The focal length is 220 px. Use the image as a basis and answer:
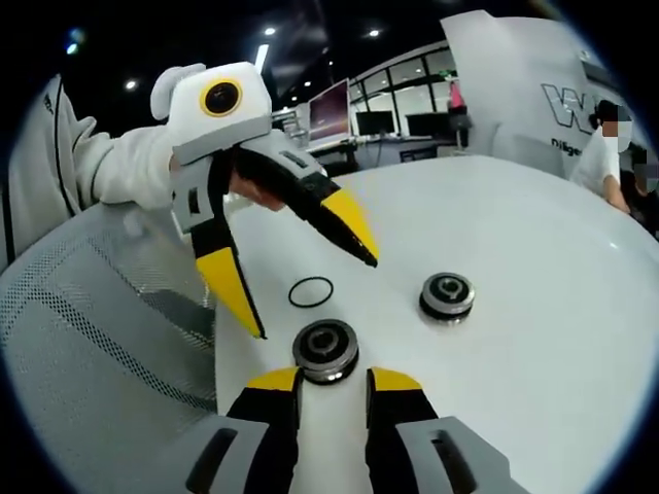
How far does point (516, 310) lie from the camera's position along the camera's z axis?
0.419 ft

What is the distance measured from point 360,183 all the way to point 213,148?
1.492 feet

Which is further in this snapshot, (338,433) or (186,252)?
(186,252)

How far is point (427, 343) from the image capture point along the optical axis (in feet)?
0.43

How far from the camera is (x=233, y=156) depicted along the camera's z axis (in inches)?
5.56

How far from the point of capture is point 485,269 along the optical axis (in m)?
0.18

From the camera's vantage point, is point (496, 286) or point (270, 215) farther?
point (270, 215)

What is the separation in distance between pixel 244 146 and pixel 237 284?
0.10 m

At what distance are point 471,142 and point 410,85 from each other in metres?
1.87

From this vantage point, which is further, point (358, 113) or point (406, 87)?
point (406, 87)

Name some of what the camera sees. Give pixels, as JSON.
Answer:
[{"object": "loose black rubber ring", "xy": [311, 291]}]

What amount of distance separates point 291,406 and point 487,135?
253.8 centimetres

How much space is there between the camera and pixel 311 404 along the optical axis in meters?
0.11

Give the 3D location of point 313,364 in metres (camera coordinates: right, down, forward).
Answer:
(-0.011, 0.060, 0.116)

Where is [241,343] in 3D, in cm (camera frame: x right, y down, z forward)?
(-7.6, 6.8, 16.3)

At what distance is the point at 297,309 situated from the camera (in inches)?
7.39

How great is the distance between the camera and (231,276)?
95mm

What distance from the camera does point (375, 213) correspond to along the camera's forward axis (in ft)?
1.11
